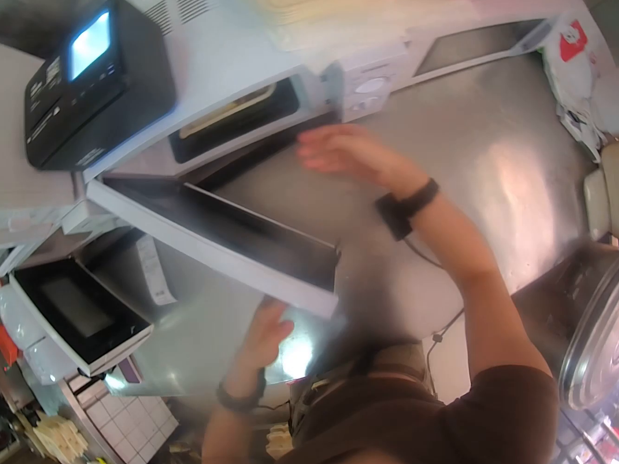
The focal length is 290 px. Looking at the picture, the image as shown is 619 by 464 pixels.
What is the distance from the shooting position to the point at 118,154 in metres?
0.285

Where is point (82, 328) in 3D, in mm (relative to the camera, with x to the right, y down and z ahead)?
(-470, 214, 432)

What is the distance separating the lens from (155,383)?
0.632 metres

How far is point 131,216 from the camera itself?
0.298 meters

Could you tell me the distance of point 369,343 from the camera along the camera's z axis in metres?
0.555

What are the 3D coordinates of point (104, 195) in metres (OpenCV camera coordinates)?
(-0.267, -0.044, 0.299)

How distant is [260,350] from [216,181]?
359 millimetres

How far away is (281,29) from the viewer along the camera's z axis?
0.803 ft

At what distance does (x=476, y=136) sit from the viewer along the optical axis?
1.585 feet

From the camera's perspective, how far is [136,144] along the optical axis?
282mm

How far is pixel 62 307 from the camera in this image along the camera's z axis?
0.448m

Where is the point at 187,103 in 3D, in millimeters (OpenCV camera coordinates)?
(-136, -142, 274)

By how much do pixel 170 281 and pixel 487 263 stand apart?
632 mm

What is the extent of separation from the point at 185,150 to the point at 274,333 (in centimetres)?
37.9

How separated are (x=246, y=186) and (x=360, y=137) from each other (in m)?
0.282

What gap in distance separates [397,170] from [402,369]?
1.104 feet

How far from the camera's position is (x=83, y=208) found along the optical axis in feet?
1.063
